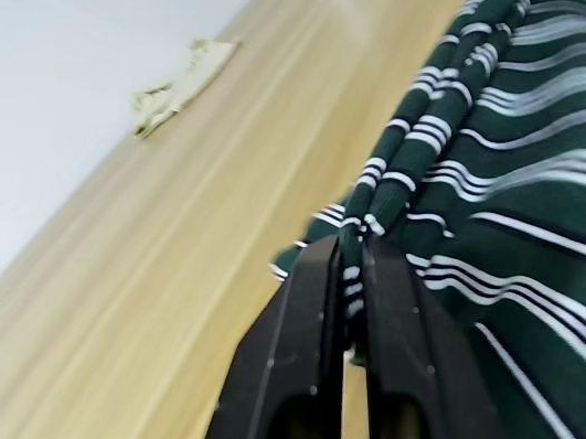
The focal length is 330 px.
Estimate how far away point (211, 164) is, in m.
0.33
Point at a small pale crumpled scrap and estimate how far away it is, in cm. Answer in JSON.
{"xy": [184, 83], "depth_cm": 58.3}
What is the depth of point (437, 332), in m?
0.06
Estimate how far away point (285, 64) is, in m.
0.39
